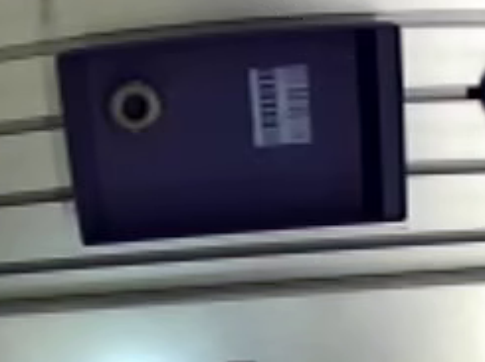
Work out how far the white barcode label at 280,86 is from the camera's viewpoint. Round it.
47 centimeters
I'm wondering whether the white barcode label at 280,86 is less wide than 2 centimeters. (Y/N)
N
